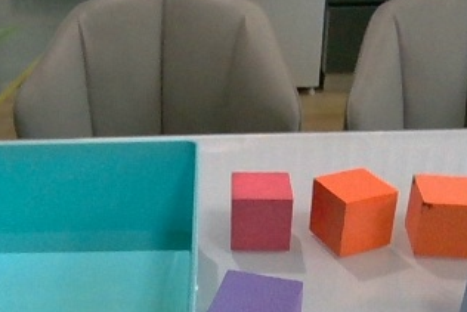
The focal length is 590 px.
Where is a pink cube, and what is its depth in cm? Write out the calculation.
Pixel: (262, 195)
Endpoints: (261, 172), (261, 250)
Size in the image = 250 - 172 = 78 px
Actual size: about 7.8 cm
Depth = focal length * actual size / size in the image = 590 * 7.8 / 78 = 59.0 cm
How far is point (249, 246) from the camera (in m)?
0.583
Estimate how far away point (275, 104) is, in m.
0.952
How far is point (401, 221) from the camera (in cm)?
63.5
